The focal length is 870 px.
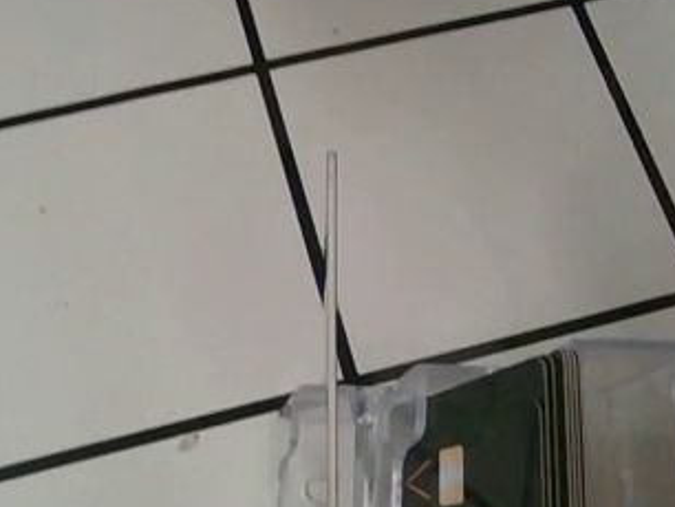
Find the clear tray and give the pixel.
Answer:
[371,439]

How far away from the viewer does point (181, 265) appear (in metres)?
0.235

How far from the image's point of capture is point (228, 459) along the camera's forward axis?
0.707 feet

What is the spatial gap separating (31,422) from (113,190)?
0.221 ft

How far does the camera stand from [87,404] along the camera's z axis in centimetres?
22.0

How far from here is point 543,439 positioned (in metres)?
0.147

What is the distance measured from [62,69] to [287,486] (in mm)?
139

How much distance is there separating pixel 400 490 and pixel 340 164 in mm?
101

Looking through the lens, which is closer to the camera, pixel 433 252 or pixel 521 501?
pixel 521 501

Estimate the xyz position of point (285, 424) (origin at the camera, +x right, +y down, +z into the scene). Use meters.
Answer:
(-0.013, 0.043, 0.219)

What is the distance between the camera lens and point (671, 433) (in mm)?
153

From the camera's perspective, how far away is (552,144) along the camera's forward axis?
10.01 inches

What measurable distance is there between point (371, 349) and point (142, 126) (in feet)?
0.304

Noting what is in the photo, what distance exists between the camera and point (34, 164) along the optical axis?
245 mm

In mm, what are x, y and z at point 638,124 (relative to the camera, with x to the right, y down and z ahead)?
(88, -37, 258)

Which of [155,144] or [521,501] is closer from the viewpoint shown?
[521,501]

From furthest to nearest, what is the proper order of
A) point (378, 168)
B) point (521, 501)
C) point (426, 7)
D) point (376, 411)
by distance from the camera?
point (426, 7)
point (378, 168)
point (376, 411)
point (521, 501)

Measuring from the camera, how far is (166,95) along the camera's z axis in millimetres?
255
